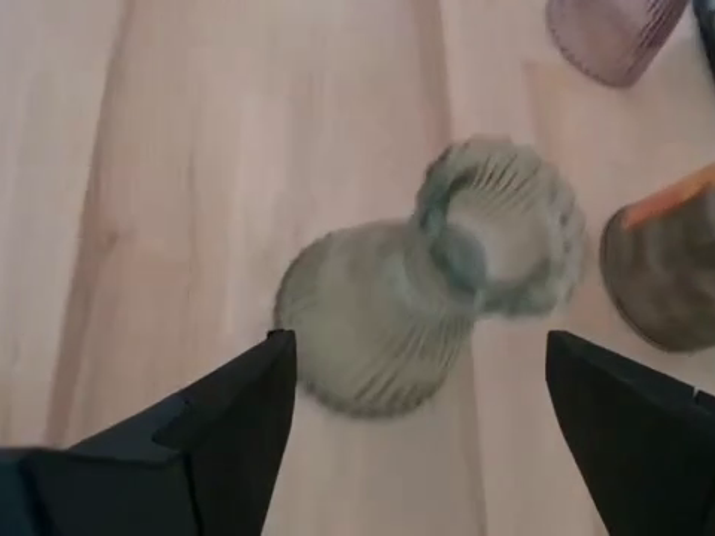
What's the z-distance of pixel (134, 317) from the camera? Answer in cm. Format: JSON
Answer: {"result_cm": 15.6}
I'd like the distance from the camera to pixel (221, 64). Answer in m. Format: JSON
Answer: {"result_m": 0.194}
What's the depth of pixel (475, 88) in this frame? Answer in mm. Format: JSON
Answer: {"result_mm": 232}
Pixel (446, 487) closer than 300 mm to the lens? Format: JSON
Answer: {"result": true}
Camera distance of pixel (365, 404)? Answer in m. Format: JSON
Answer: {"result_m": 0.161}
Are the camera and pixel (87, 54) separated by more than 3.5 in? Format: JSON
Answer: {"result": true}
